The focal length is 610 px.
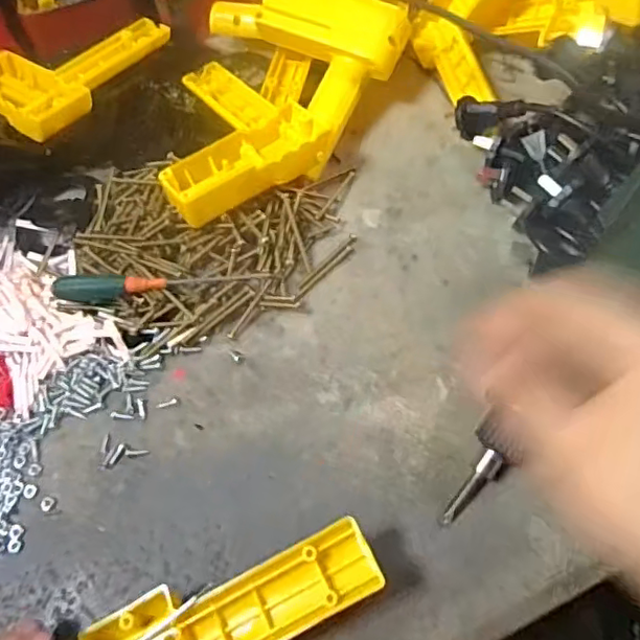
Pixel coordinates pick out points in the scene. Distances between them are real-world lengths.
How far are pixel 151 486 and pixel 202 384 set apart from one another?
67mm

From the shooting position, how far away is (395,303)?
1.357 ft

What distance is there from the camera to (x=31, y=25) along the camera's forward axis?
0.47 metres

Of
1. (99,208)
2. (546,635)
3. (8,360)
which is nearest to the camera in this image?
(8,360)

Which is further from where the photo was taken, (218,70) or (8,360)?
(218,70)

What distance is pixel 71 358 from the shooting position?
39.0 cm

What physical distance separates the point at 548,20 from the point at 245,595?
44.7 cm

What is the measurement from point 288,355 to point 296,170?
12.7cm

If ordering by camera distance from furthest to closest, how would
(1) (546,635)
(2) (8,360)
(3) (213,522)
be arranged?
1. (1) (546,635)
2. (2) (8,360)
3. (3) (213,522)

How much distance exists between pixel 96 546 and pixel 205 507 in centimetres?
6.3

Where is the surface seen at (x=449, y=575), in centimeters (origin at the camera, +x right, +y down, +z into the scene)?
(6.5, 12.9, 34.5)

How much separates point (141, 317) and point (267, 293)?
8.5 centimetres

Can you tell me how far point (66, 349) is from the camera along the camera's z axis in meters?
0.39

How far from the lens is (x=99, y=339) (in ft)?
1.29

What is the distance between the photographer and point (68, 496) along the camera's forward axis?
36.0 cm

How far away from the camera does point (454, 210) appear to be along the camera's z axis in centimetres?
45.2

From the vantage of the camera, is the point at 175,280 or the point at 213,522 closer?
the point at 213,522

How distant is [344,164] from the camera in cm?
46.6

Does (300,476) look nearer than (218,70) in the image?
Yes

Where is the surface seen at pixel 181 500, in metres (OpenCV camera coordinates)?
(-0.081, 0.099, 0.358)

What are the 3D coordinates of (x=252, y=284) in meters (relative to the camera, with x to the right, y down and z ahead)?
(-0.048, -0.027, 0.410)

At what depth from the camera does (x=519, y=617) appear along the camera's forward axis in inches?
13.27

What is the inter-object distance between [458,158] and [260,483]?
0.926ft
